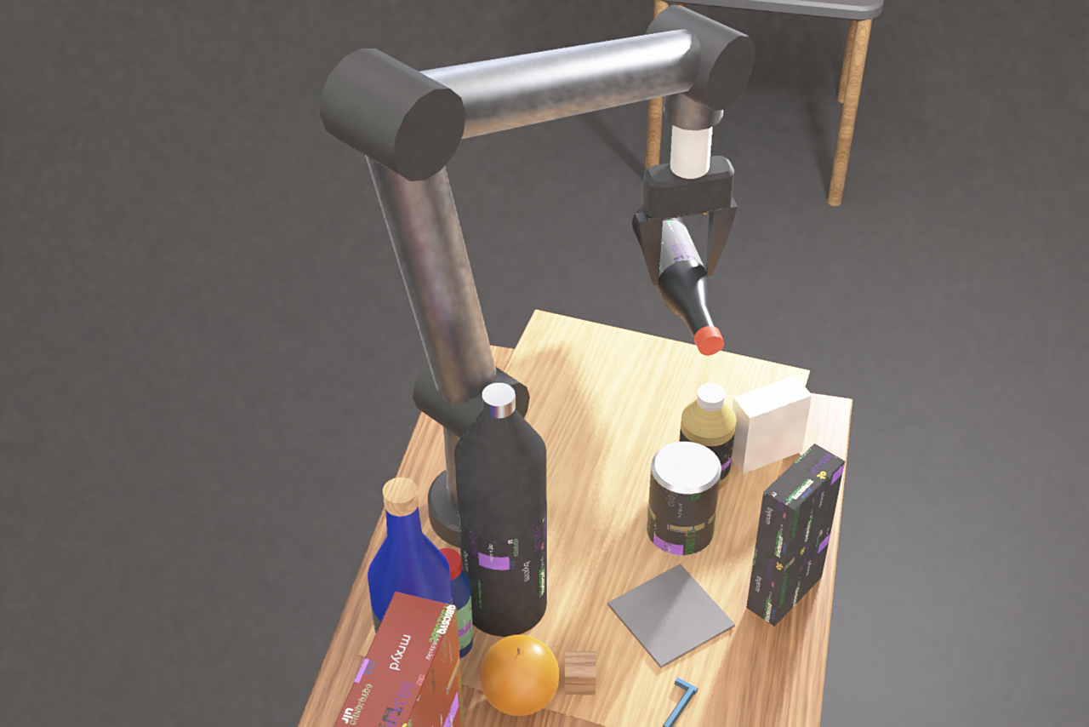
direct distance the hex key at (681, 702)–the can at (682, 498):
21 centimetres
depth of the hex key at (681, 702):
149 centimetres
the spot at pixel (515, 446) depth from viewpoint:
139 centimetres
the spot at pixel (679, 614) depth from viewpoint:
157 centimetres
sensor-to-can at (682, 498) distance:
156 centimetres
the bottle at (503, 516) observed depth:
142 centimetres
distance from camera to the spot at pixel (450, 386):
148 centimetres
